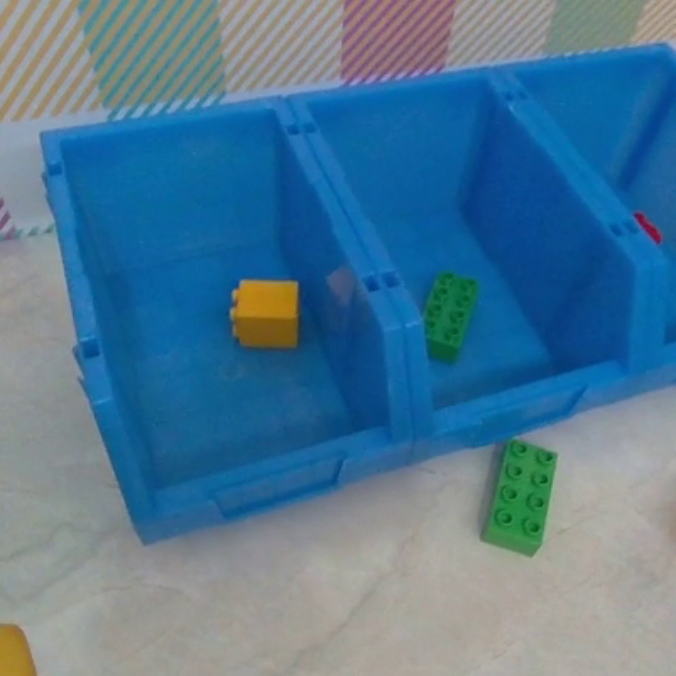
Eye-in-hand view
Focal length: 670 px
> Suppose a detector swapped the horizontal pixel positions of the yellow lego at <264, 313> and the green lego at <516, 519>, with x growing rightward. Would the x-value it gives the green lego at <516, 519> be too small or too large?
too small
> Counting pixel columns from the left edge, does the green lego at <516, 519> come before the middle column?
no
